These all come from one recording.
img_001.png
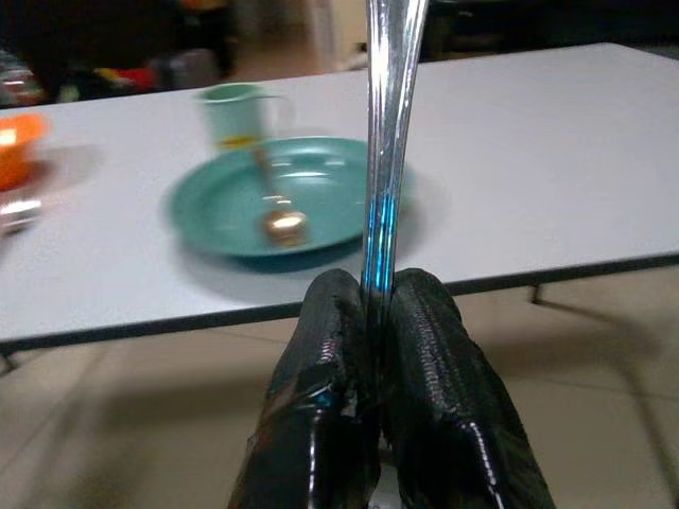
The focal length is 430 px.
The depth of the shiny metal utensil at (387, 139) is 0.087 m.
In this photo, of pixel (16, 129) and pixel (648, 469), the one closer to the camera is pixel (16, 129).
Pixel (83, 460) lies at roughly 0.874 m from the camera.
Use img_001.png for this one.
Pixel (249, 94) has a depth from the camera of 0.477 m.
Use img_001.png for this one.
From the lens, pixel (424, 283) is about 0.089 m away.
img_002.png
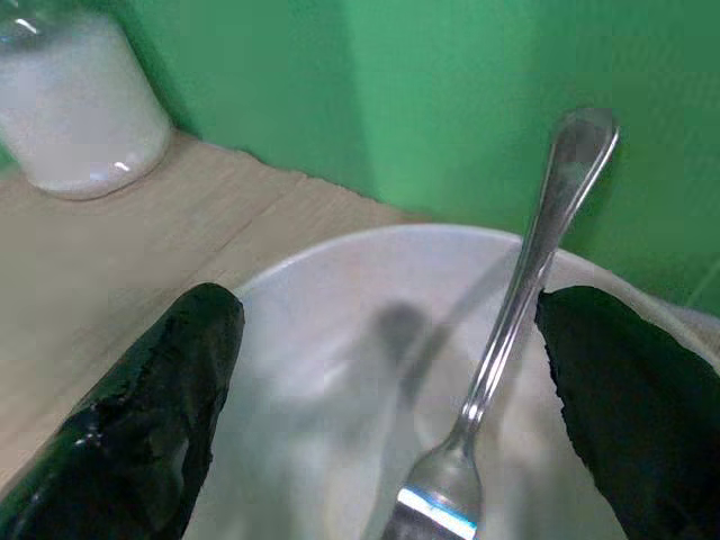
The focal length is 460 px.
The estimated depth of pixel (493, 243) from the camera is 0.154 m.
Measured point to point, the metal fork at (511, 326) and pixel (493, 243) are 0.030 m apart.
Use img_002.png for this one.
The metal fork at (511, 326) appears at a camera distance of 0.141 m.
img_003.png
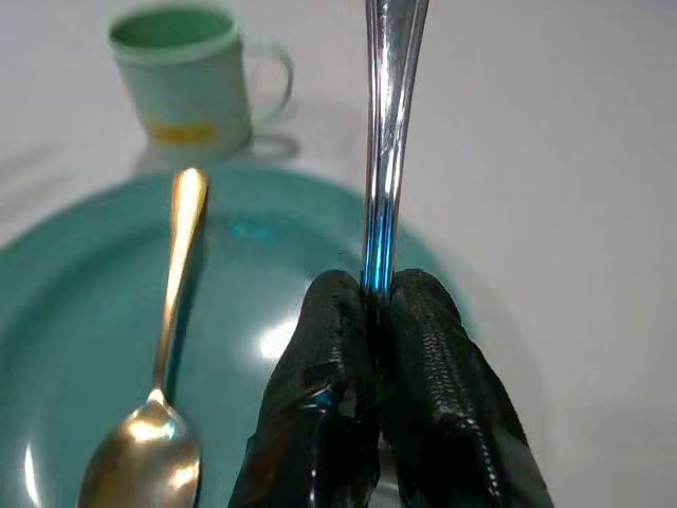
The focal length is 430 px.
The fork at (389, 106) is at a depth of 0.093 m.
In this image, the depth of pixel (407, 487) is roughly 0.066 m.
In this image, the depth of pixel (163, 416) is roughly 0.168 m.
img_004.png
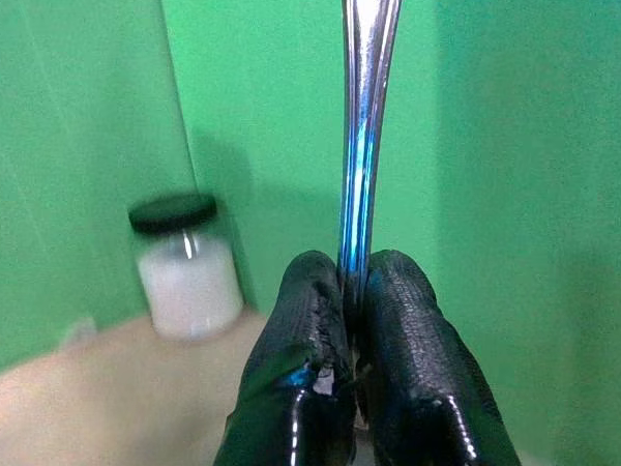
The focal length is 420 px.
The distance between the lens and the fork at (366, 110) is 0.085 m.
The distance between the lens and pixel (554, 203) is 0.217 m.
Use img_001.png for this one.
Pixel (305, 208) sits 0.396 m from the camera.
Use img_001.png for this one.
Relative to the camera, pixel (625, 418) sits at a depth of 0.875 m.
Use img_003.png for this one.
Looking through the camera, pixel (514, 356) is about 0.202 m away.
